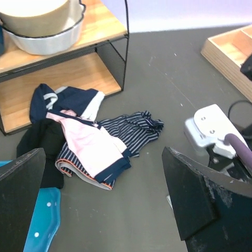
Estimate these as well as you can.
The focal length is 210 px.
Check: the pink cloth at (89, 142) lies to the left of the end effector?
yes
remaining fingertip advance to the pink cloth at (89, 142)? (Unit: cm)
15.6
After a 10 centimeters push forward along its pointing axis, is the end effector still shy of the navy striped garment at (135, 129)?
yes
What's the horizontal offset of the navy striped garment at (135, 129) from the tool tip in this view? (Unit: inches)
right by 2.7
